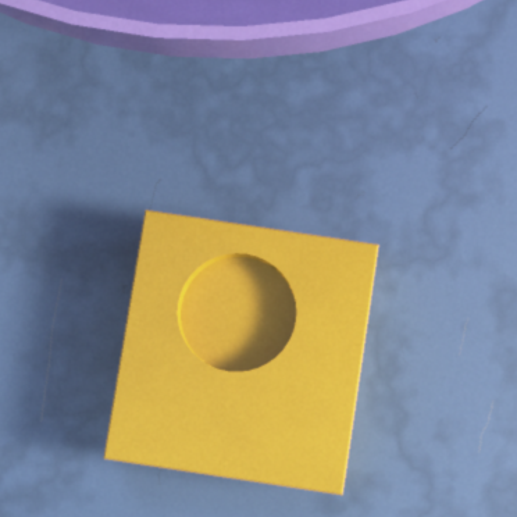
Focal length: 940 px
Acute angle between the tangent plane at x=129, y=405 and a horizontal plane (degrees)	0
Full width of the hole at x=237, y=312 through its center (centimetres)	3
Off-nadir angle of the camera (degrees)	9
